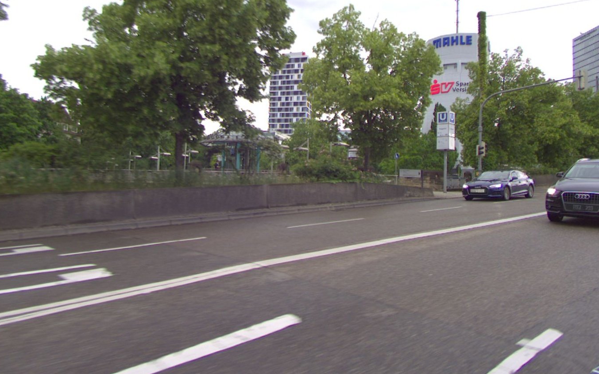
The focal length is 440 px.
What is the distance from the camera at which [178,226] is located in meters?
11.6

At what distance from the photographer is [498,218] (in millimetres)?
11988

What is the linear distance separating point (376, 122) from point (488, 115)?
12.0m

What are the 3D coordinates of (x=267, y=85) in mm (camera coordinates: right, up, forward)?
(-1162, 3467, 15455)

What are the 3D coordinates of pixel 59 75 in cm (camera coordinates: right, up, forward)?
(-685, 304, 1172)

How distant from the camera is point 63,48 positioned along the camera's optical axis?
11526 millimetres

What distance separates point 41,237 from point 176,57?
5928 mm

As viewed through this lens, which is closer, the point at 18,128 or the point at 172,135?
the point at 172,135

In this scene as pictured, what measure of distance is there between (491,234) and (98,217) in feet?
31.2

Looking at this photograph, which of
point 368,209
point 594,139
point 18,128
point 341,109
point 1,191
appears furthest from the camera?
point 18,128

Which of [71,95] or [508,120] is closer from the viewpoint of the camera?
[71,95]

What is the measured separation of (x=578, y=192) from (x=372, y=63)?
1158 centimetres

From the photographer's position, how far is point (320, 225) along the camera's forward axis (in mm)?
10877

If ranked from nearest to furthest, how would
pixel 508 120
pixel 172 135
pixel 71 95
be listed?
1. pixel 71 95
2. pixel 172 135
3. pixel 508 120

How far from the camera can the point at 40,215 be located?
34.3 feet

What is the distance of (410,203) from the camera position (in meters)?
18.7

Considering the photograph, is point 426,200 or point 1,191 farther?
point 426,200

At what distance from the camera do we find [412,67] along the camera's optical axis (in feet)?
66.9

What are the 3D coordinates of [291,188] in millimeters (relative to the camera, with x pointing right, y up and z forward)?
(-341, -63, 16447)

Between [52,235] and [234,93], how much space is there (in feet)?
27.5

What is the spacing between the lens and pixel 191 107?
15.0 meters

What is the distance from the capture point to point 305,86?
2417 cm

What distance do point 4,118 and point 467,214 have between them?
6563 centimetres
